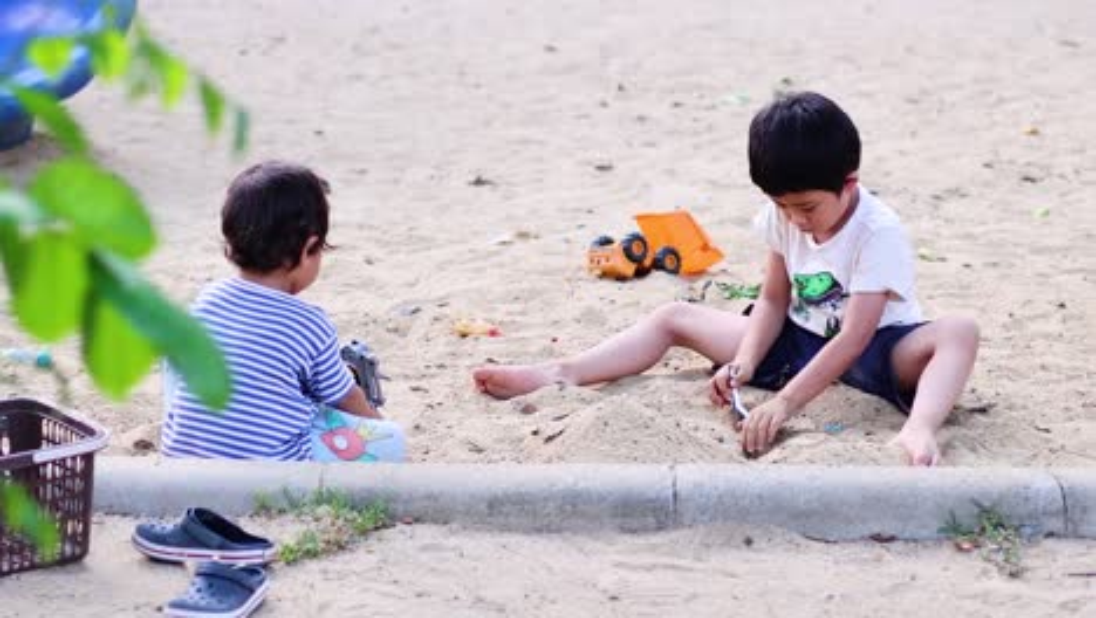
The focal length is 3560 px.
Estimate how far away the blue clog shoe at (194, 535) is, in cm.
612.5
